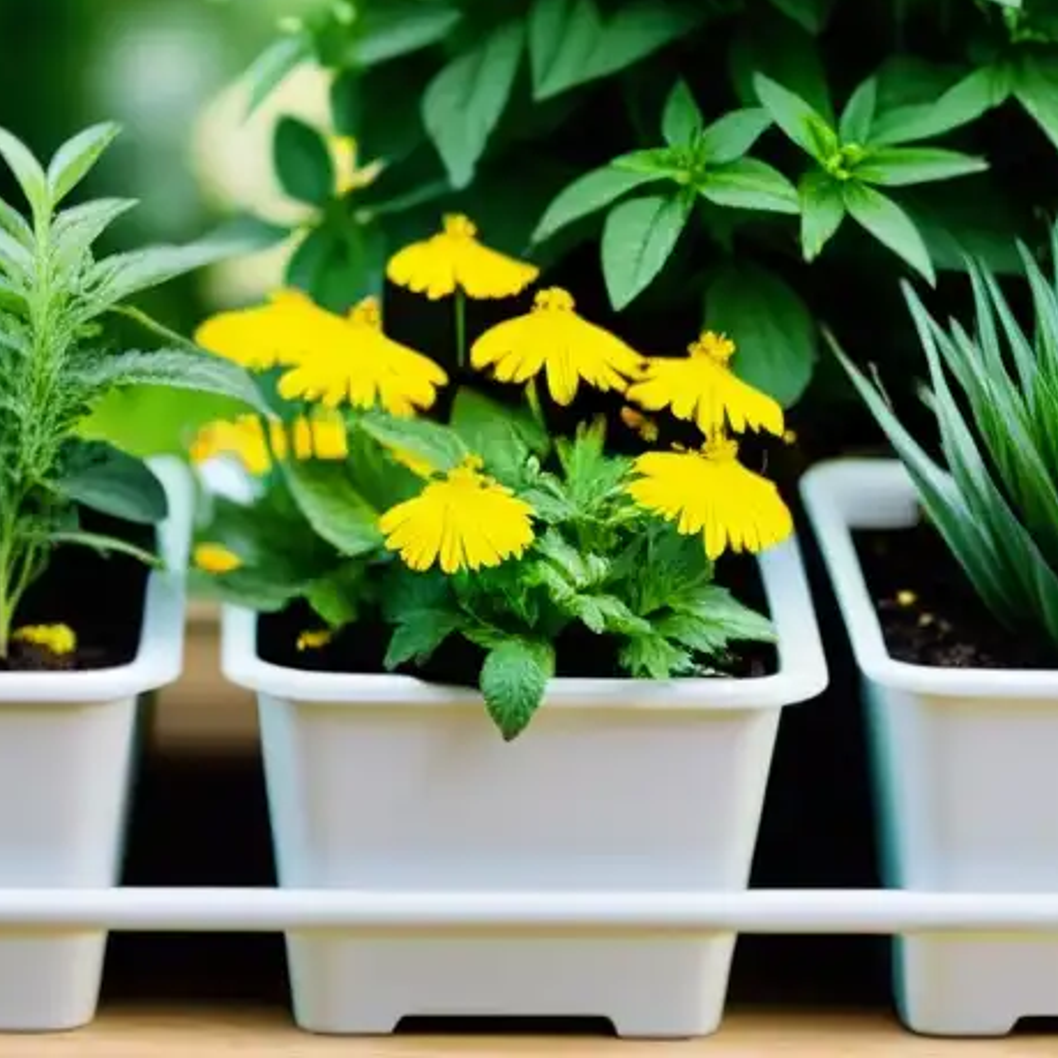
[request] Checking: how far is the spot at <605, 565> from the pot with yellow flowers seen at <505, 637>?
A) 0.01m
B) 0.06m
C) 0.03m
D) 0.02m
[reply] C
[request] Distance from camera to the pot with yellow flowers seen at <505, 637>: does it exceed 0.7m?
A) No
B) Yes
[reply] B
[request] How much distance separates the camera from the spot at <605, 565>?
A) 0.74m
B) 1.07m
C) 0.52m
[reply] B
